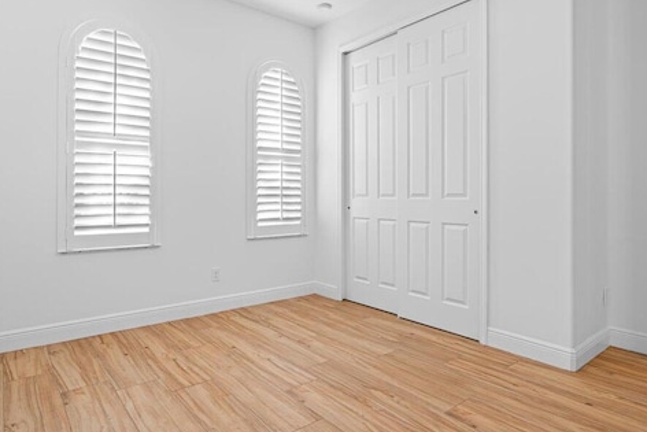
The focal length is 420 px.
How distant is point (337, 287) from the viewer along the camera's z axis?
442 cm

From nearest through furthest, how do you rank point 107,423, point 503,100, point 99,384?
point 107,423
point 99,384
point 503,100

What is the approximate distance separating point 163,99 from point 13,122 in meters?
1.09

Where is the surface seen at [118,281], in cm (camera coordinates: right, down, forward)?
(-163, 52, 335)

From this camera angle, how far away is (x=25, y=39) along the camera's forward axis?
2.85 meters

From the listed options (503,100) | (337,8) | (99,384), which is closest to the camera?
(99,384)

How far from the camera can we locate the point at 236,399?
2277 millimetres

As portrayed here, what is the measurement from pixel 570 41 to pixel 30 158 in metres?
3.65

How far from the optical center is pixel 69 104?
9.92ft

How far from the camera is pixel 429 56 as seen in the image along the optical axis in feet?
11.2

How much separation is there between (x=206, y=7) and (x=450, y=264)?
310cm

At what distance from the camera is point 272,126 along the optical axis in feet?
14.0

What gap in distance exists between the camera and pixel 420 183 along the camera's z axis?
359 cm

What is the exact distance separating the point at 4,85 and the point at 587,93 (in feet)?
12.8

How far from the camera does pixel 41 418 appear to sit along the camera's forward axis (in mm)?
2050

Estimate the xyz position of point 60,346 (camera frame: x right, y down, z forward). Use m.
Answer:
(-1.87, 0.92, 3.01)

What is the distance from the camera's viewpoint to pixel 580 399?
2304mm

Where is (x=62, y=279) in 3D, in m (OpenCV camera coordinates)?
(-1.92, 0.46, 3.08)

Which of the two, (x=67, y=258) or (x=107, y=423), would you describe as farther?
(x=67, y=258)

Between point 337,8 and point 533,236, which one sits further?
point 337,8

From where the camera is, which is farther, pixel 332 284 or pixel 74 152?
pixel 332 284

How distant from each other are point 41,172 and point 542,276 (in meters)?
3.49

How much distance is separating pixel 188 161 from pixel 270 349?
1.77 m
